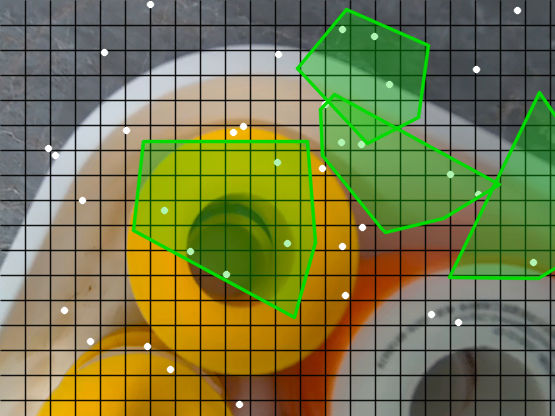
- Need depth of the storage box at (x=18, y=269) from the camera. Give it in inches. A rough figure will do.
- 3 inches
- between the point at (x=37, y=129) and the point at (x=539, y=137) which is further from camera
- the point at (x=539, y=137)
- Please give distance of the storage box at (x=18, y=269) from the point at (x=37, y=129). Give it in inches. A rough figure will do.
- 3 inches
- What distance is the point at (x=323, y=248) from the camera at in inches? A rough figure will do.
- 4 inches
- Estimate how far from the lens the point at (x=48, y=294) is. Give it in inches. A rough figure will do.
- 4 inches
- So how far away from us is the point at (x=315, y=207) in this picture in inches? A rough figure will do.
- 4 inches
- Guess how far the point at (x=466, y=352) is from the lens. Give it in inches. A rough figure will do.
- 6 inches
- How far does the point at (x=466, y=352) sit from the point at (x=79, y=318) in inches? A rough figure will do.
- 5 inches
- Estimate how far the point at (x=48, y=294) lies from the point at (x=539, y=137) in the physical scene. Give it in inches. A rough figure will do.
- 7 inches
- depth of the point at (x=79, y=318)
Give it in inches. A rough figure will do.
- 5 inches
